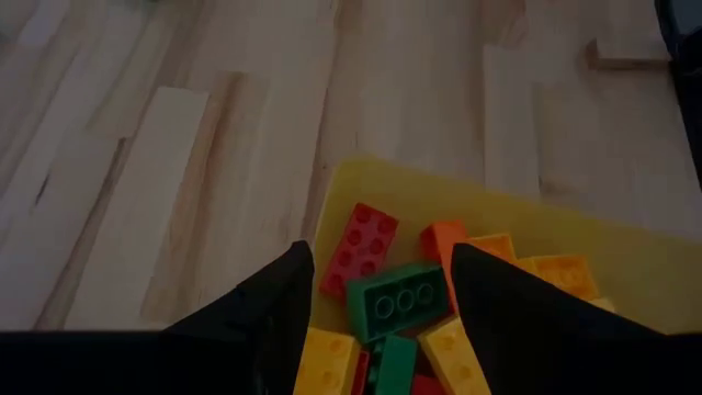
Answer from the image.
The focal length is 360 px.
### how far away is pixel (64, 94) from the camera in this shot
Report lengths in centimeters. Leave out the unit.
27.3

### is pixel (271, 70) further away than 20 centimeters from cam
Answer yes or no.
yes

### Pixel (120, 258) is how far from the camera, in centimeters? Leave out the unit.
23.7

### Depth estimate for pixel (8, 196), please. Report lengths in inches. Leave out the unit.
9.6

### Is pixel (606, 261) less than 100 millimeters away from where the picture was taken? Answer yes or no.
no

